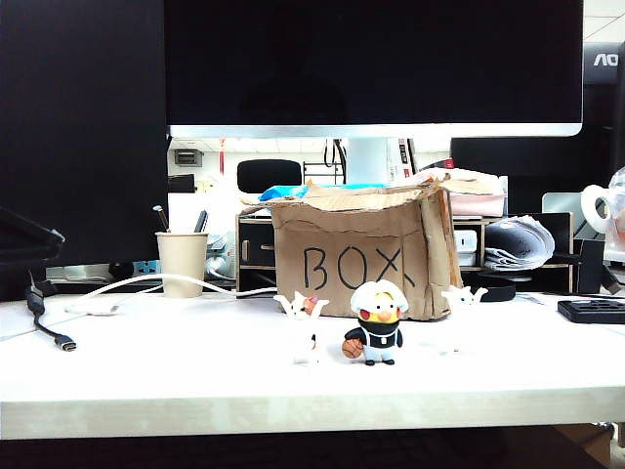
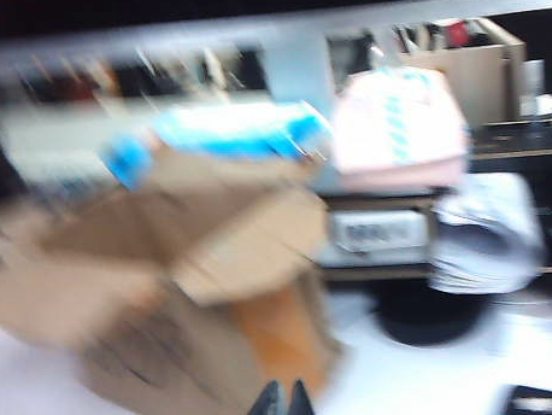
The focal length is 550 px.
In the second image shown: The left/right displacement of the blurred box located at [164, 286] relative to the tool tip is 9 cm to the left.
